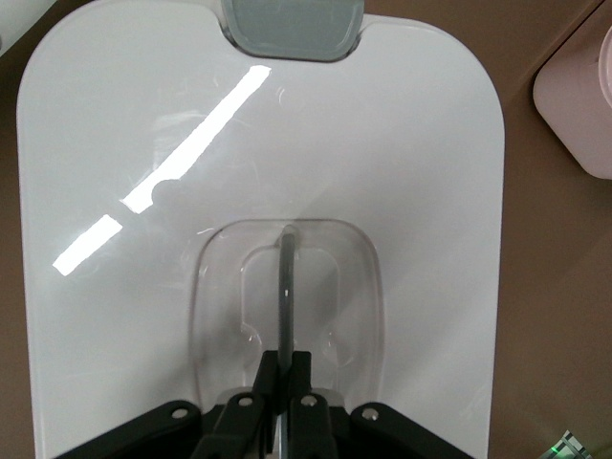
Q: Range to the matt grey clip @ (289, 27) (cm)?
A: About 16.2 cm.
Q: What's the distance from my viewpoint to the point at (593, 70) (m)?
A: About 0.383 m.
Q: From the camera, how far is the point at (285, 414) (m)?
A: About 0.135 m.
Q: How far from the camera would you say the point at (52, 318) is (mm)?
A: About 156 mm.
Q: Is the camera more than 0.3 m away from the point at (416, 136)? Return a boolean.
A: False
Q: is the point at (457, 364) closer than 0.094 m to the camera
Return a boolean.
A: False
